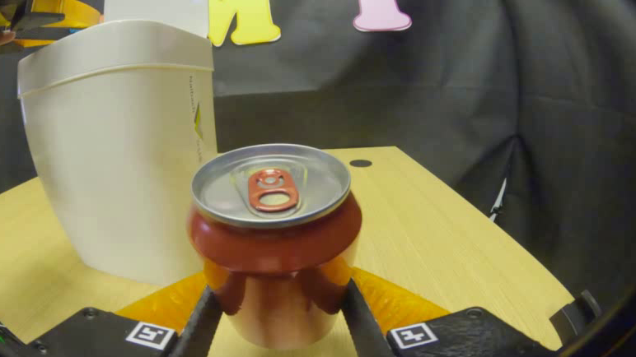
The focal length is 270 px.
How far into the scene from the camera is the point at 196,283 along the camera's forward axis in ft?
0.376

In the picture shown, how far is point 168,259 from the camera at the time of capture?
221mm

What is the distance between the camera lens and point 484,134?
668 millimetres

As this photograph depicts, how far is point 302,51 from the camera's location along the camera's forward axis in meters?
0.612

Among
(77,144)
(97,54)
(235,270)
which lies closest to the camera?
(235,270)

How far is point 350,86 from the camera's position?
64.7 cm

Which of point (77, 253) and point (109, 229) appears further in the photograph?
point (77, 253)

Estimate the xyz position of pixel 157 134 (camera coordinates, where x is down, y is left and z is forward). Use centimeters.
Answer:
(-3.8, 12.7, 17.8)

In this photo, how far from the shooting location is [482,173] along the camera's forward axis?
2.396 feet

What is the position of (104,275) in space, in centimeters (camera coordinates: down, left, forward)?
(14.8, 25.2, 22.0)

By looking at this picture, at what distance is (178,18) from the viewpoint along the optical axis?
0.267 meters

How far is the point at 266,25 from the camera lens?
589mm

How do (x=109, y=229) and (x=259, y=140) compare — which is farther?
(x=259, y=140)

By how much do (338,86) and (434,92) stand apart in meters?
0.273

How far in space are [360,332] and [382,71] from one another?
2.221ft

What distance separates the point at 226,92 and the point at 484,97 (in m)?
0.758

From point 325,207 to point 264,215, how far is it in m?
0.019
